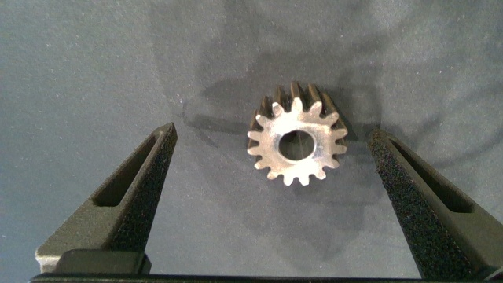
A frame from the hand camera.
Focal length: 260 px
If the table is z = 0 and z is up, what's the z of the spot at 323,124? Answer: ~24mm
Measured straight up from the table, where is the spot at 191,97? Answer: ~0mm
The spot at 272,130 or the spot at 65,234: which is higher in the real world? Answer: The spot at 65,234
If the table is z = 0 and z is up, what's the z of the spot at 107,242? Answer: ~80mm
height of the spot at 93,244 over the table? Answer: ~81mm
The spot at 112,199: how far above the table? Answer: ~62mm
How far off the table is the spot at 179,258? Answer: ~0mm
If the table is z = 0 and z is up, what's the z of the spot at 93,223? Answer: ~75mm
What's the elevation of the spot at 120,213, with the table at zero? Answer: ~71mm
